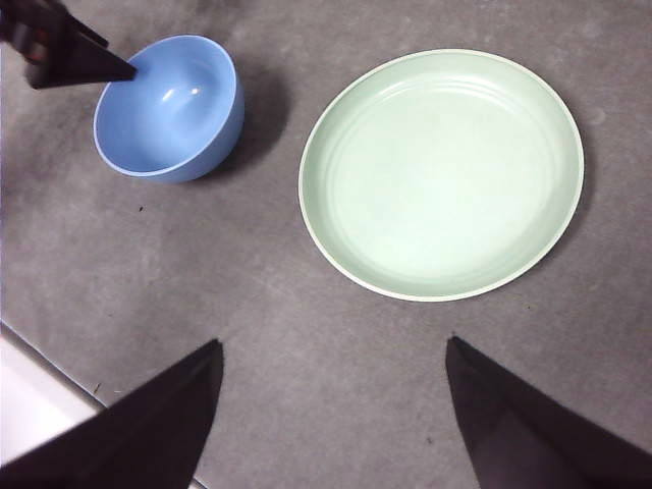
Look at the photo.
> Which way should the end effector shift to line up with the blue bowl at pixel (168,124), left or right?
left
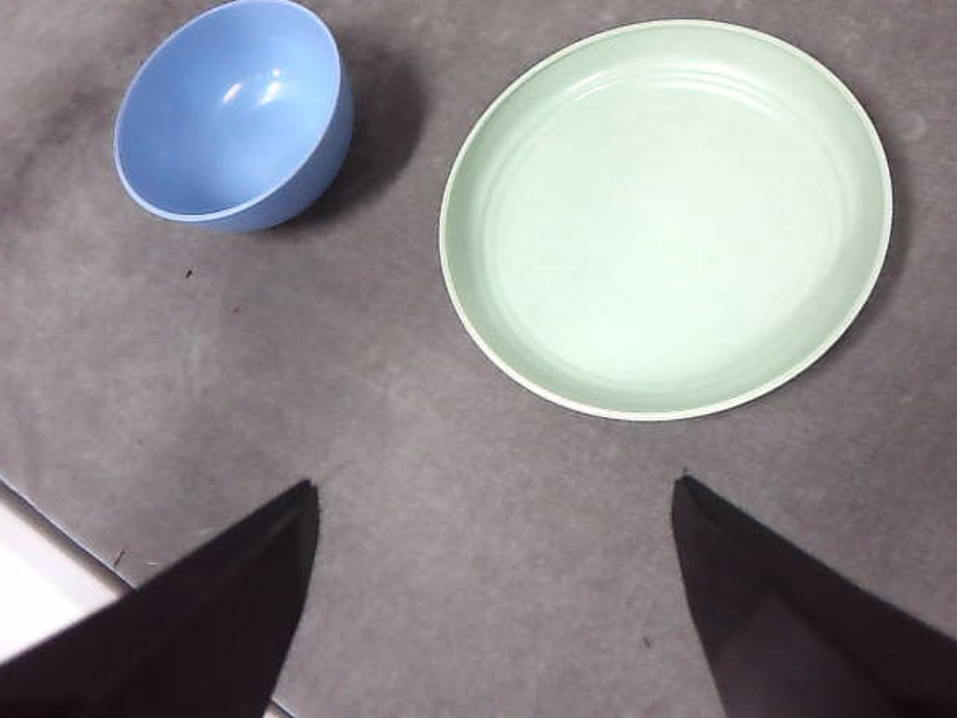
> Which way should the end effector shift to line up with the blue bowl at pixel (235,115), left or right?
left
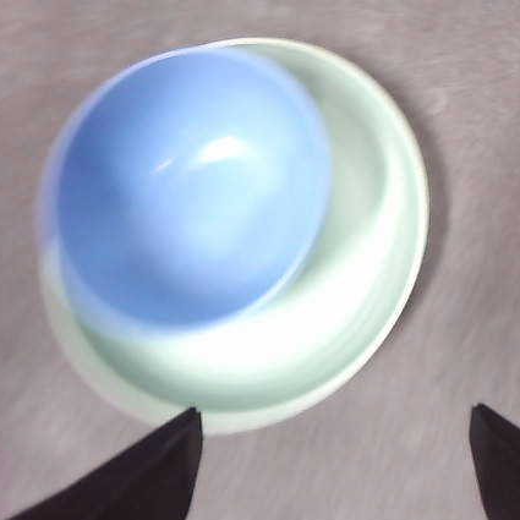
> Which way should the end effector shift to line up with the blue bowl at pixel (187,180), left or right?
left
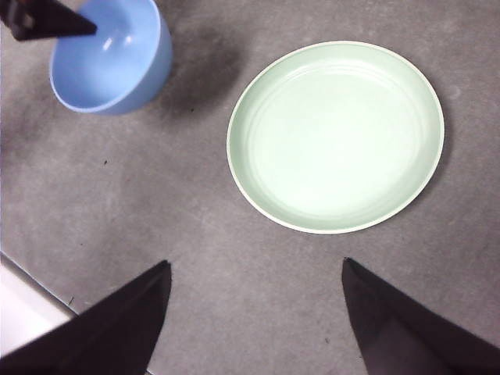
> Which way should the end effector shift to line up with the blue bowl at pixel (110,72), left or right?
left
